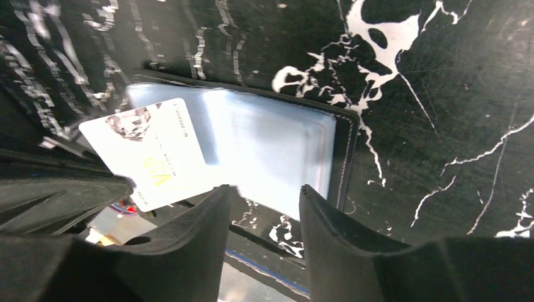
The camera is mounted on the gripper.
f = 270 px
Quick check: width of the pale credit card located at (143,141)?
5.5 cm wide.
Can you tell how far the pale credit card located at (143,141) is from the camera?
15.9 cm.
